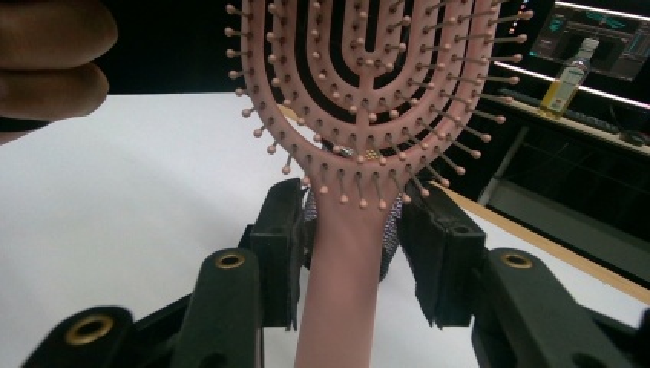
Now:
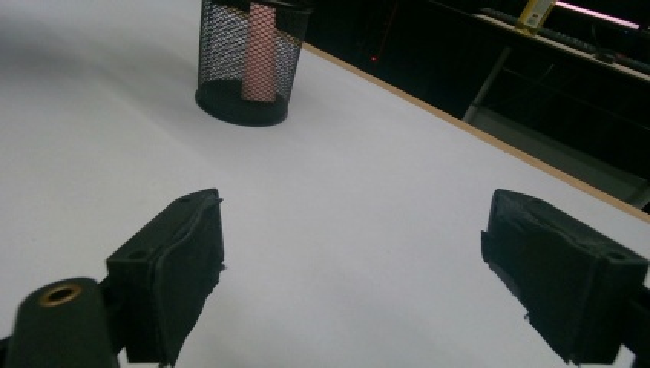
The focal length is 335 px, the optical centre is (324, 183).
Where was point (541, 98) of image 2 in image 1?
[563, 172]
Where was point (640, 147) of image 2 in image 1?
out of view
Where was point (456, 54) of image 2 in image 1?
[474, 128]
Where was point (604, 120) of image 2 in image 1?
[632, 195]
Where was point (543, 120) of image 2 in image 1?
[567, 193]
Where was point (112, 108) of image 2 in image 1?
hidden
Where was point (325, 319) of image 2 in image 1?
out of view
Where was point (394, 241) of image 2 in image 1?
out of view
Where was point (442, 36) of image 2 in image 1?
hidden
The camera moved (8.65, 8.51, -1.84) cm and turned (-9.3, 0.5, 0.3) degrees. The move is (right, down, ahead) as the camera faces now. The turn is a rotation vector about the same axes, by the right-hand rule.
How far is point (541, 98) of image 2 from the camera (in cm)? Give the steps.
Match in image 1: (563, 172)
Lens distortion: small
Without the rotation = (563, 172) rotated by (9.3, -0.5, -0.3) degrees = (563, 116)
Parallax in x = 563 - 541 = 22 px
Pixels from centre = 563 - 324 = 239 px
Depth = (focal length * move right - pixels from centre * move ahead) / parallax = (335 * 8.65 - 239 * (-1.84)) / 22 = (2897.75 - (-439.76)) / 22 = 3337.51 / 22 = 151.7 cm
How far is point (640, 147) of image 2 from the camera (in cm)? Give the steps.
Match in image 1: out of view, so can't triangulate
Depth by eye ≈ 137.5 cm
